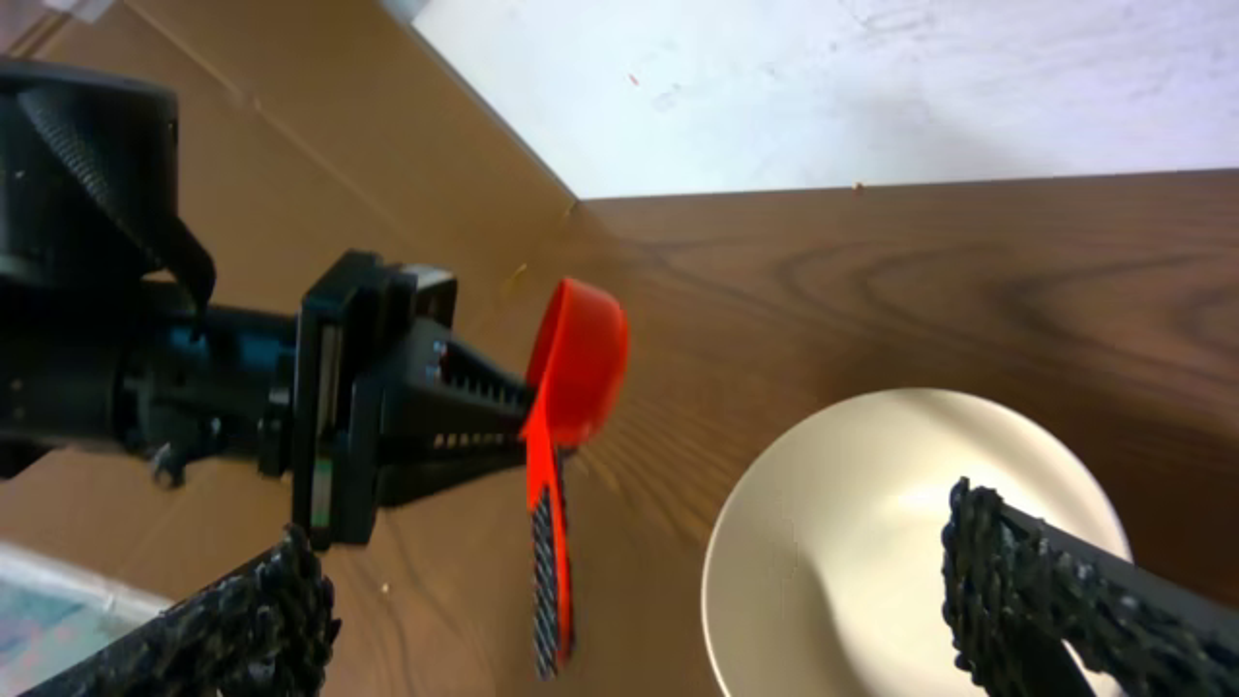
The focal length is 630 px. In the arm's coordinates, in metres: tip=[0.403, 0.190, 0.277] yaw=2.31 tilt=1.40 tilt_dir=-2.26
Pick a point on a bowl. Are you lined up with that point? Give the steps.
Bowl: pixel (823, 593)
Going straight down, the gripper lands: below the image
Gap right in the image: about -0.044 m
Gap up in the image: about 0.127 m
Image right, in the arm's axes = (cos(yaw), sin(yaw)) = (cos(2.31), sin(2.31)) = (-0.674, 0.739)
Image up, in the arm's axes = (-sin(yaw), cos(yaw)) = (-0.739, -0.674)
Move = gap right * image right + gap up * image up = -0.044 * (-0.674, 0.739) + 0.127 * (-0.739, -0.674) = (-0.064, -0.118) m
Target = tip + move = (0.403, 0.190) + (-0.064, -0.118) = (0.339, 0.072) m
Length of the move = sqrt((-0.064)^2 + (-0.118)^2) = 0.134 m
Lined up (within 0.02 m)? 0.134 >= 0.02, so no
